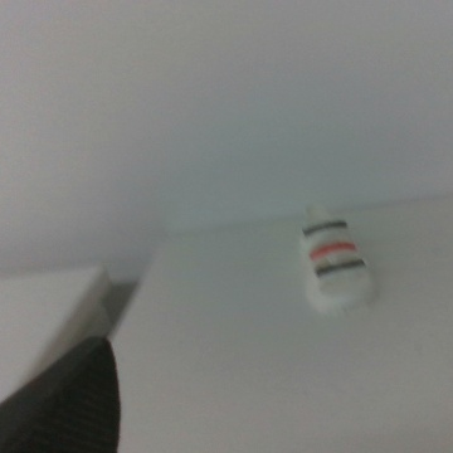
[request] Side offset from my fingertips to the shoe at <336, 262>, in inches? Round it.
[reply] 2 to the right
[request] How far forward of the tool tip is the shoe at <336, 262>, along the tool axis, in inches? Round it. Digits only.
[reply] 13
